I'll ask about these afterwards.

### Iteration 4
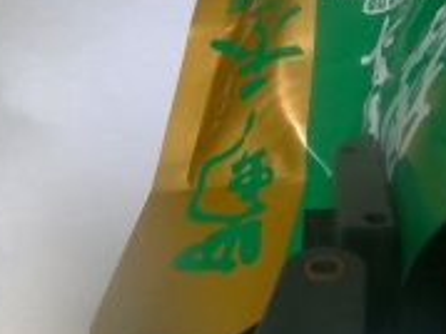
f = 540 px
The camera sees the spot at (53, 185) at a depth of 249 mm.
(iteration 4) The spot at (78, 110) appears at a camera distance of 254 mm.
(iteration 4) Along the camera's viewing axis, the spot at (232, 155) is 188 mm out.

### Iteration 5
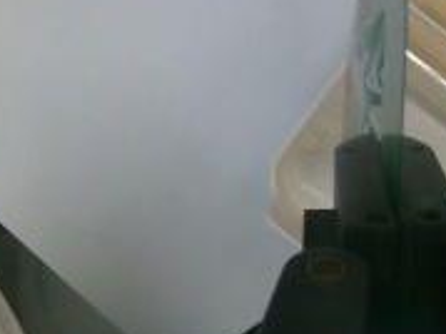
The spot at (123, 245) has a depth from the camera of 423 mm.
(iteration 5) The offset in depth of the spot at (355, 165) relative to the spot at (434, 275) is 29 mm.
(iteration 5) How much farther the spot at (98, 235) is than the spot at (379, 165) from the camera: 320 mm.
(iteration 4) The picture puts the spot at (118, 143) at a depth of 234 mm.
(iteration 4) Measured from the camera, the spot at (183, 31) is 231 mm away.
